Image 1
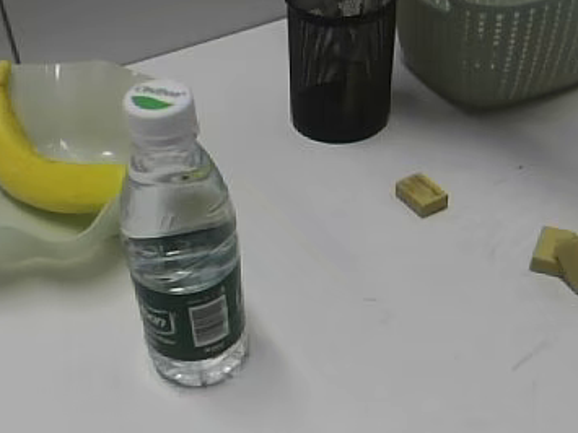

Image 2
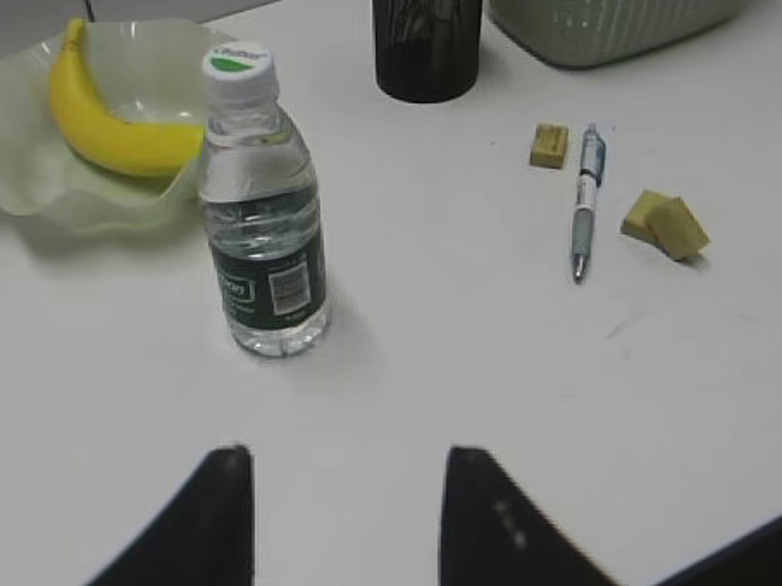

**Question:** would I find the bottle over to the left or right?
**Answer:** left

